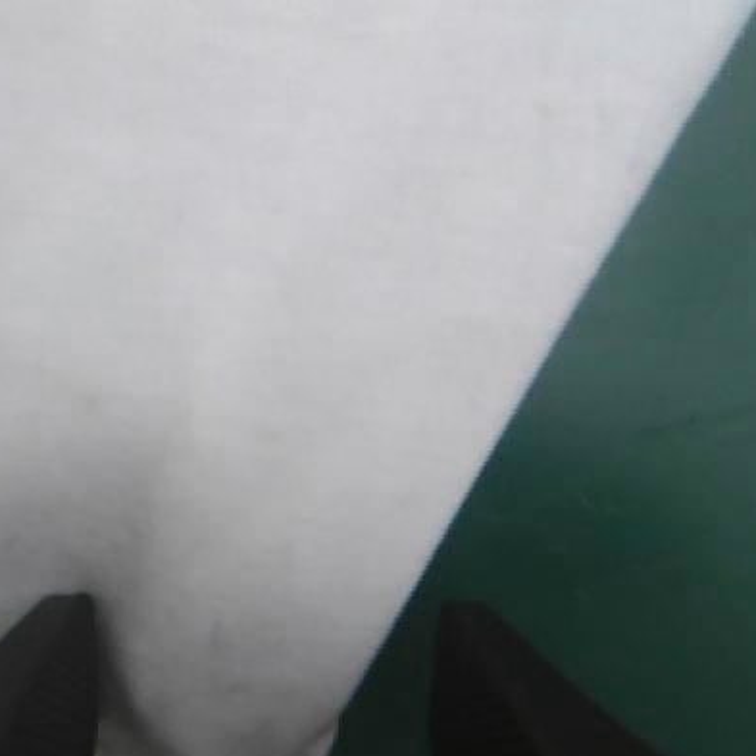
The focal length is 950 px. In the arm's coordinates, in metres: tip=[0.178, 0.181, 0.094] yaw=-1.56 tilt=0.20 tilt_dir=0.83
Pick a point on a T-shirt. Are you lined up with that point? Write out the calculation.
T-shirt: at (160, 308)
Where the gripper would land: (263, 667)
Gap right in the picture ~ -0.015 m
Gap up in the picture ~ 0.045 m
Picture right, in the arm's axes = (cos(yaw), sin(yaw)) = (cos(-1.56), sin(-1.56)) = (0.011, -1.000)
Picture up, in the arm's axes = (-sin(yaw), cos(yaw)) = (1.000, 0.011)
Move = gap right * picture right + gap up * picture up = -0.015 * (0.011, -1.000) + 0.045 * (1.000, 0.011) = (0.045, 0.015) m
New position = tip + move = (0.178, 0.181) + (0.045, 0.015) = (0.223, 0.196) m
Length of the move = sqrt(0.045**2 + 0.015**2) = 0.047 m
Lined up (within 0.02 m)? 0.047 >= 0.02, so no
